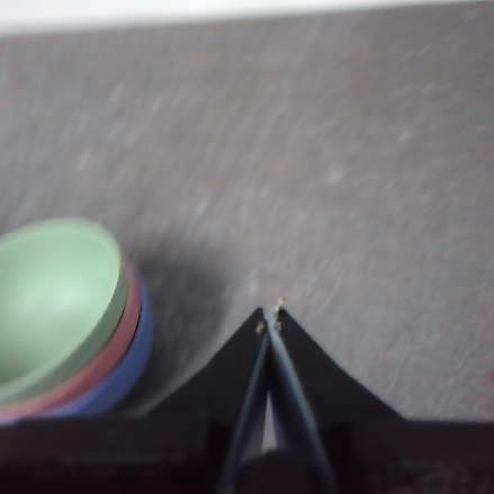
Prompt: Say how far the tool tip is from the green bowl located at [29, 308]. (in centimeters) Leave out the unit.
Response: 37.6

